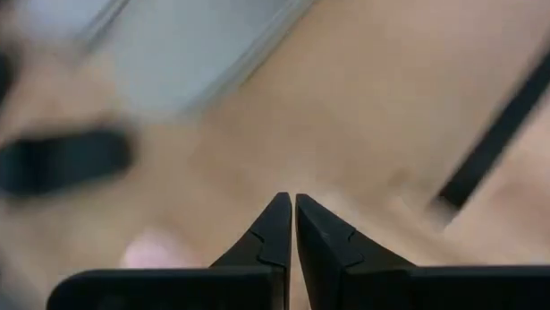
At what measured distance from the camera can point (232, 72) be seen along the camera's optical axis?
0.34 meters

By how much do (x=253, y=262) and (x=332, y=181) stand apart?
260 millimetres

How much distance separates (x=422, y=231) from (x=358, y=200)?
0.224ft

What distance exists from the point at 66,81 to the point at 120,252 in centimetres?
25.0

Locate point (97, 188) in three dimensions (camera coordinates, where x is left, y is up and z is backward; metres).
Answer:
(0.241, -0.045, -0.388)

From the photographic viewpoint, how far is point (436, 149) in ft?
0.94

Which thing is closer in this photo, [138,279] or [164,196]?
[138,279]

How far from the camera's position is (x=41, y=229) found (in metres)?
0.41

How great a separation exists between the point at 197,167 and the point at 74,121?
0.659ft

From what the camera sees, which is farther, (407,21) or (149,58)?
(149,58)

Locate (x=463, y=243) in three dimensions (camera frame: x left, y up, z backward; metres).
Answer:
(-0.182, -0.085, -0.279)

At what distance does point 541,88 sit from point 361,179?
0.18m

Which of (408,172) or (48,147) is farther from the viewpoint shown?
(48,147)

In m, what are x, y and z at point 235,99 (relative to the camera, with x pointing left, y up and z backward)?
(0.046, 0.064, -0.339)

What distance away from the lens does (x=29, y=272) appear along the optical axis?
1.367ft

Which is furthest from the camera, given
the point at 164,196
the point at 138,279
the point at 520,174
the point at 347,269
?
the point at 164,196

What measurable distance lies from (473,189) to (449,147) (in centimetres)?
4.5

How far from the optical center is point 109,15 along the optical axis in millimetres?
386

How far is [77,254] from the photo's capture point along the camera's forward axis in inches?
15.56

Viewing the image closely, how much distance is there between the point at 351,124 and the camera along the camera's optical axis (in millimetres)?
307

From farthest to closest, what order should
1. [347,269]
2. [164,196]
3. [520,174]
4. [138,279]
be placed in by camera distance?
[164,196] → [520,174] → [347,269] → [138,279]

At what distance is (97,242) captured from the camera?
387 millimetres

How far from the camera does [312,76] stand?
1.041ft
